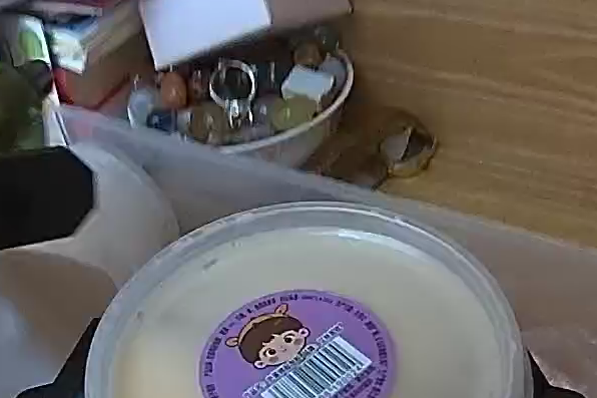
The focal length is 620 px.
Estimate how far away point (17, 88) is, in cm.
14.4
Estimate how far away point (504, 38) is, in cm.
27.6
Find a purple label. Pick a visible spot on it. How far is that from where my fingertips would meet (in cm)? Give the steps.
Where the fingertips would meet: pixel (302, 347), depth ≈ 12.9 cm
Purple label: pixel (304, 363), depth ≈ 8.8 cm
Ahead = object depth - fingertip depth = 8.8 - 12.9 = -4.1 cm
Right of the fingertips ≈ 0.0 cm
Down from the fingertips ≈ -0.9 cm
Straight-line distance = sqrt(ahead^2 + right^2 + down^2) = sqrt((-4.1)^2 + 0.0^2 + (-0.9)^2) = 4.2 cm
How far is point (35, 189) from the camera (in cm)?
11.4
